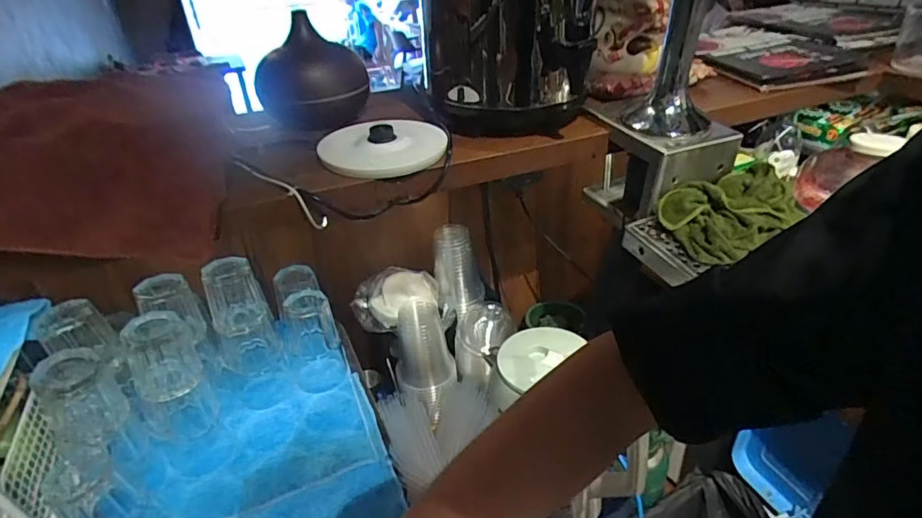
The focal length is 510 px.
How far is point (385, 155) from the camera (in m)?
0.633
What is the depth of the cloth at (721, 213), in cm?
63.0
